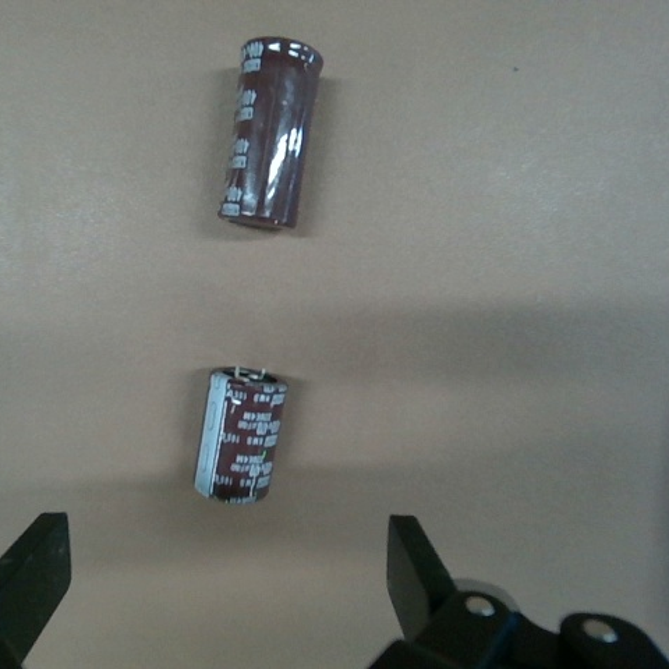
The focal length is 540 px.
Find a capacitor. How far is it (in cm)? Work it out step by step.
Location: (247, 397)
Edge pixels: (203, 429), (276, 440)
Apparent size = sqrt((276 - 203)^2 + (440 - 429)^2) = 74 px
Physical size ≈ 2.7 cm
Distance from the camera = focal length * physical size / apparent size = 540 * 2.7 / 74 = 19.7 cm
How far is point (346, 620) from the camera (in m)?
0.237
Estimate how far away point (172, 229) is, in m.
0.215
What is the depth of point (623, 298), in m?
0.218
